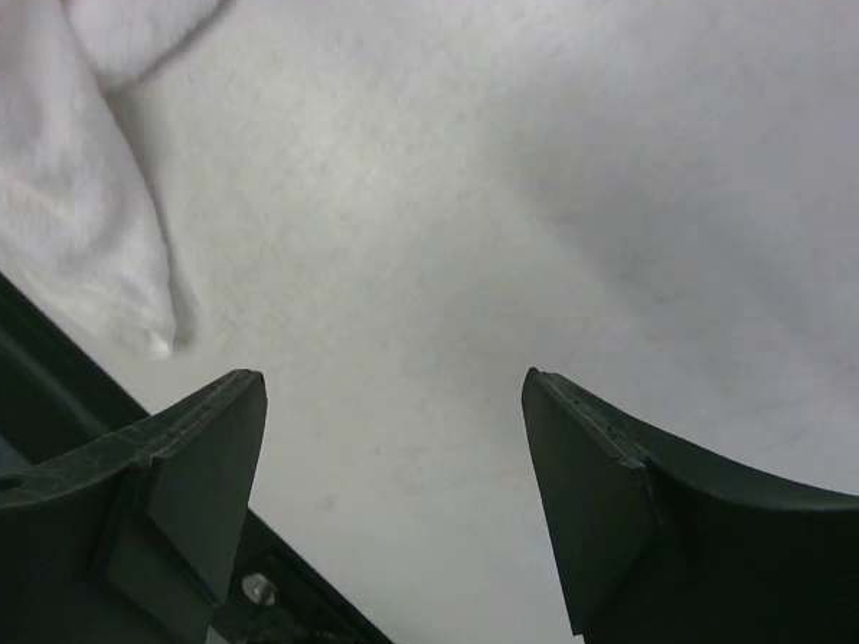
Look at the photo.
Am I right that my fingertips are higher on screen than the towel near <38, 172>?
no
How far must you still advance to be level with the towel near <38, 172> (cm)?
18.3
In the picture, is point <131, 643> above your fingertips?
no
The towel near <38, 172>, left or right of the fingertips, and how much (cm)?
left by 20.1
